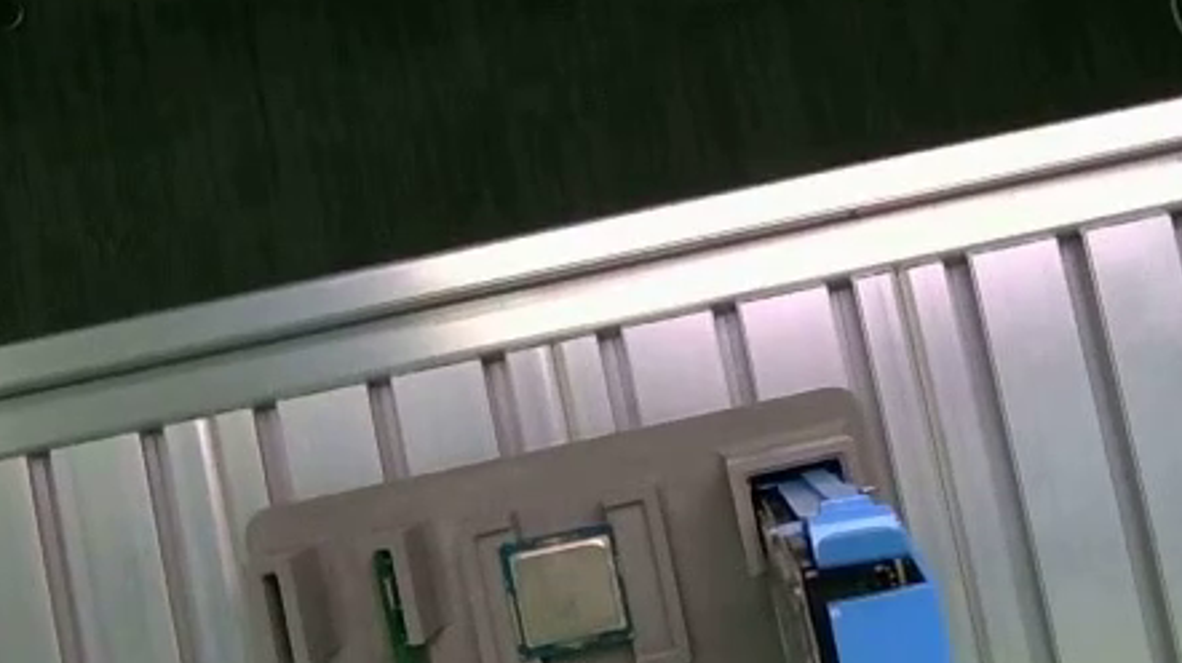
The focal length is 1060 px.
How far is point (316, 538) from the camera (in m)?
0.342
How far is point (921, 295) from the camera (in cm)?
35.5
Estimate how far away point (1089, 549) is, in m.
0.349
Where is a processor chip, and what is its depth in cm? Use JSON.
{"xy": [562, 581], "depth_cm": 32.9}
